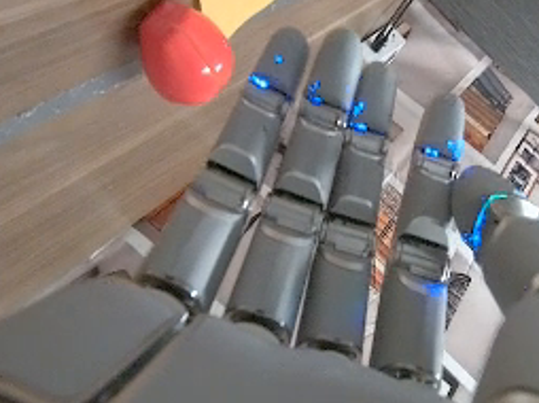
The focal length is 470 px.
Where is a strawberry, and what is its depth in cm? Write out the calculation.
Position in the image: (183, 47)
Edges: (150, 84), (213, 21)
Size in the image = √((213 − 150)² + (84 − 21)²) = 89 px
Real size ≈ 5.6 cm
Distance = focal length × real size / size in the image = 470 × 5.6 / 89 = 29.6 cm
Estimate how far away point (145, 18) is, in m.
0.30
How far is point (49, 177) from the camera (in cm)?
36.3
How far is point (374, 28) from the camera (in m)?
0.97
